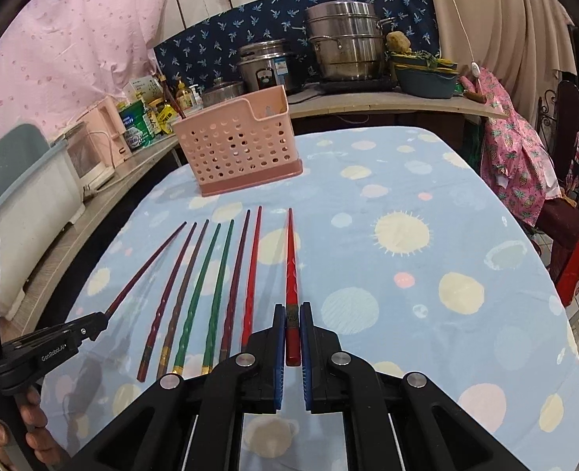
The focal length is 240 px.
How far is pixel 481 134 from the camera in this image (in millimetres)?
630

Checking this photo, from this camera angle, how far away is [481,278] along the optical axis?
0.575 feet

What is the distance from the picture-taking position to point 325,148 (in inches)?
18.00

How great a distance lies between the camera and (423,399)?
0.169 ft

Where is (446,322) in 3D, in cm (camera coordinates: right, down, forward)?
(12.7, 6.9, 15.8)

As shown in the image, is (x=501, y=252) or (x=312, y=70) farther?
(x=312, y=70)

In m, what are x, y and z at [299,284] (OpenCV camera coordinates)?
(0.009, 0.046, 0.227)

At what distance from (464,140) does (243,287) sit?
920mm

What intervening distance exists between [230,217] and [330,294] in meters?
0.192

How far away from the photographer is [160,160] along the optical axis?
64.0 cm

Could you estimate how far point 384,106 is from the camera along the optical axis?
574 mm

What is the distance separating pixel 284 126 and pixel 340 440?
37.7 cm

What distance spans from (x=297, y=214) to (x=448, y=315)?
0.687 feet

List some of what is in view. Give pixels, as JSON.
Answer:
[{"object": "bright red chopstick", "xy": [291, 259]}]

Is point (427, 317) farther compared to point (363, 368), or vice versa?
point (427, 317)

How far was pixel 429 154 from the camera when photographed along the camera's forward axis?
1.192 feet

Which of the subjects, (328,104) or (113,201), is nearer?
(113,201)

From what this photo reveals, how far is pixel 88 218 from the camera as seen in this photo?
1.230 ft
